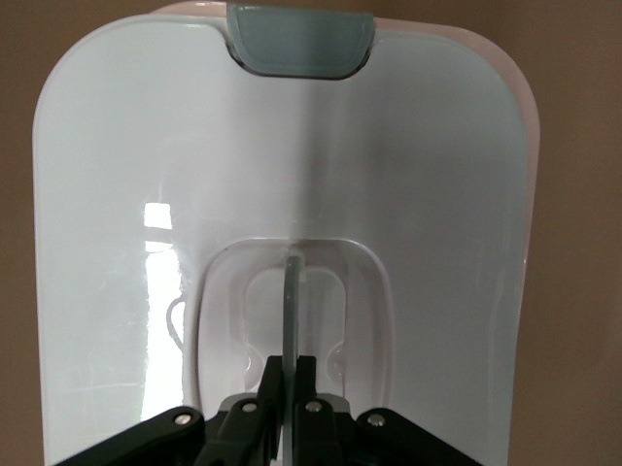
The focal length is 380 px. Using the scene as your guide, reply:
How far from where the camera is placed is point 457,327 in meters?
0.209

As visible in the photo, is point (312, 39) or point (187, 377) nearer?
point (312, 39)

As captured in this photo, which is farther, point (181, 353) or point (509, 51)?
point (509, 51)

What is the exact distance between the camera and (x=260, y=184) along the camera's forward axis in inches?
7.57

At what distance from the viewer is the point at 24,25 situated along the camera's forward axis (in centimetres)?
27.6

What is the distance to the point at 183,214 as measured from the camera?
192 millimetres

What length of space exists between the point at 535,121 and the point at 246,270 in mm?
279

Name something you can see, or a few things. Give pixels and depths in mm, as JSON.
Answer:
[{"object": "lid", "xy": [437, 243], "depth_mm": 203}]

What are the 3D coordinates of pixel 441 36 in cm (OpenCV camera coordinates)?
(6.4, -10.1, 18.8)

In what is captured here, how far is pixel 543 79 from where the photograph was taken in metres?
0.313

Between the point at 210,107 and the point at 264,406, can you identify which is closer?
the point at 264,406

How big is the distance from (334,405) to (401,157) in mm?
126

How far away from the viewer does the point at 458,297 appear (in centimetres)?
20.7

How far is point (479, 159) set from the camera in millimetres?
200

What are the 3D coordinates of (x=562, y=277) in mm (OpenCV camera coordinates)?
(237, 38, 357)

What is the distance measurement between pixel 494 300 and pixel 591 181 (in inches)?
8.32

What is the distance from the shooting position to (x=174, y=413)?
0.363ft

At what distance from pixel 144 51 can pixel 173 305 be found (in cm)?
12.4
